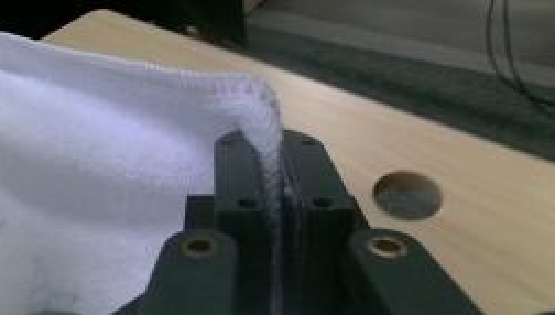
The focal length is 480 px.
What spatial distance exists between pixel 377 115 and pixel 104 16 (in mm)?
444

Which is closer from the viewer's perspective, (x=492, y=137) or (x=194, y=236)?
(x=194, y=236)

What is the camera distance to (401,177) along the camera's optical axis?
1.270 ft

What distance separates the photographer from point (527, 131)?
1.325 m

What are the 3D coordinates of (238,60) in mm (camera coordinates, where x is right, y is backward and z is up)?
(-44, -537, 110)

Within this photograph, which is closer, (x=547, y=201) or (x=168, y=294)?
(x=168, y=294)

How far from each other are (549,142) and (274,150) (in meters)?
1.368

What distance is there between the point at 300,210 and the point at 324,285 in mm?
12

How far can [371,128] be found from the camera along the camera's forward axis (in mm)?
430

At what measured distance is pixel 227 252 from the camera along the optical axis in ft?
0.224

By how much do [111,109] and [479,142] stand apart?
330mm

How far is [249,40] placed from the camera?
1.840 meters

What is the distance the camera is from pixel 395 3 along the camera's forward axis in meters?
1.854

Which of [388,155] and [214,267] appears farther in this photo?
[388,155]

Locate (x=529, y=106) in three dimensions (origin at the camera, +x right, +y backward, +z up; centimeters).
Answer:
(68.2, -138.5, 14.0)

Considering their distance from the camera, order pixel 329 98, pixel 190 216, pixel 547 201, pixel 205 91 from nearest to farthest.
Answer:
pixel 190 216 → pixel 205 91 → pixel 547 201 → pixel 329 98

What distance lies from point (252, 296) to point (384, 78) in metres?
1.552

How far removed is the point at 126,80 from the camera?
0.146 meters

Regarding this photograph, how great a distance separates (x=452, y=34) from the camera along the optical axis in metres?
1.650

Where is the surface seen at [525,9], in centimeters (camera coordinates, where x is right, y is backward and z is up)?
(72.1, -147.7, 43.5)

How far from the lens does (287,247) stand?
3.34 inches

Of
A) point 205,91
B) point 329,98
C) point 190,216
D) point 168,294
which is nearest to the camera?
point 168,294

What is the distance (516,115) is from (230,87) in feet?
4.626
